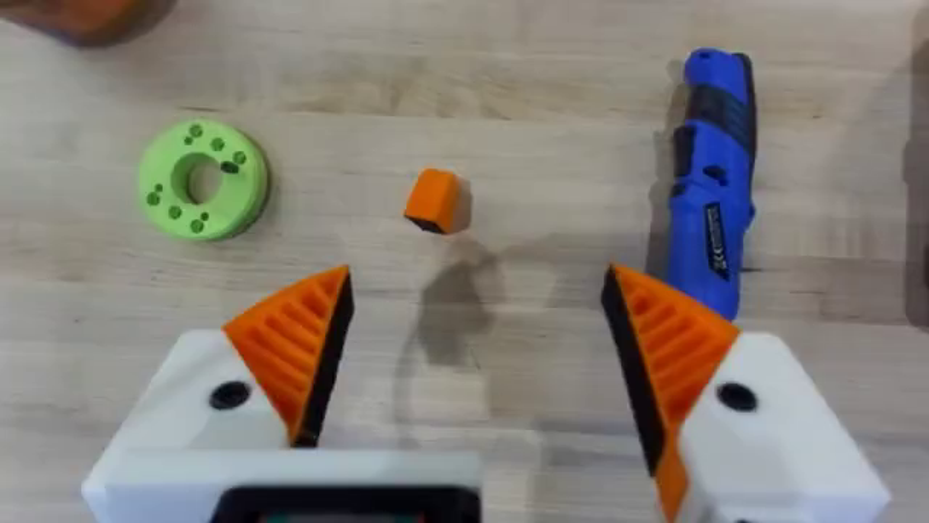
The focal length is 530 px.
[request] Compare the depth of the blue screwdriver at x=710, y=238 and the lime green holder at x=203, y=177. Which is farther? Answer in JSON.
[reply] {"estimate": "lime green holder"}
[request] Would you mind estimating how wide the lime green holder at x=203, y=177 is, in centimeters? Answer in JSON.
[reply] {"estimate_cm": 9}
